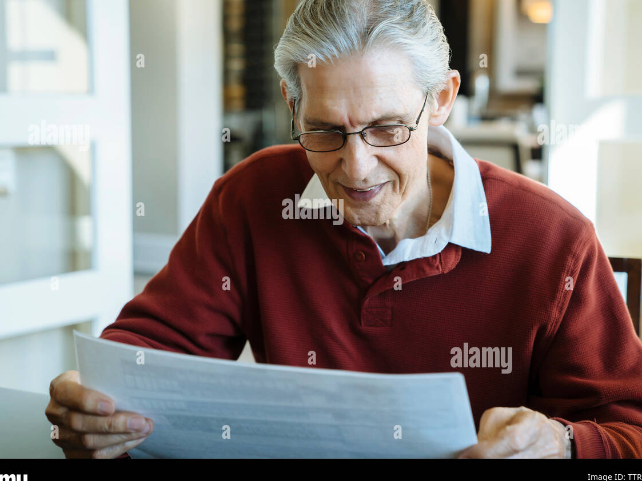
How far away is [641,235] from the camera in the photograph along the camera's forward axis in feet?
7.05

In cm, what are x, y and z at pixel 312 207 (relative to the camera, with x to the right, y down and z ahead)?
(-1, -5, 114)

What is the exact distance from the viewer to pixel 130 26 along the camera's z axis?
398 centimetres

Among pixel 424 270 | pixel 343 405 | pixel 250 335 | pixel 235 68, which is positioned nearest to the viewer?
pixel 343 405

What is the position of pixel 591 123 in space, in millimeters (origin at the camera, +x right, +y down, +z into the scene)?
(776, -337, 2068)

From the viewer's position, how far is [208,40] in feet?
13.3

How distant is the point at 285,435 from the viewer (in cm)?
72

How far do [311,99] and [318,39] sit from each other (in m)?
0.08

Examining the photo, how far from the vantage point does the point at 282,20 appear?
221 inches

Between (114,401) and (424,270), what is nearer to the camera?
(114,401)

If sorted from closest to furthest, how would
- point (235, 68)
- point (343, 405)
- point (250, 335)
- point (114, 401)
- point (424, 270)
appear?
point (343, 405) → point (114, 401) → point (424, 270) → point (250, 335) → point (235, 68)

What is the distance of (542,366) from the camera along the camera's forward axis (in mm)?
1009

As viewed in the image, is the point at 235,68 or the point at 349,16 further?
the point at 235,68

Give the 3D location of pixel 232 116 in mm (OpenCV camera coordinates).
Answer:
(-662, -930, 5379)

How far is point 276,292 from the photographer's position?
3.66ft

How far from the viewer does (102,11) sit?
220cm

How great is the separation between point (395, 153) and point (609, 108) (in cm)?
131

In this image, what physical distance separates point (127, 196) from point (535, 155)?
3.70m

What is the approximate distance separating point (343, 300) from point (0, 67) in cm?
157

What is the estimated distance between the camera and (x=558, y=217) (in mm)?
1039

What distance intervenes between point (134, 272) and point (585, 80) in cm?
295

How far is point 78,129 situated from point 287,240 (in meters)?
1.28

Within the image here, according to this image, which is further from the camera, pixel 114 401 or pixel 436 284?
pixel 436 284
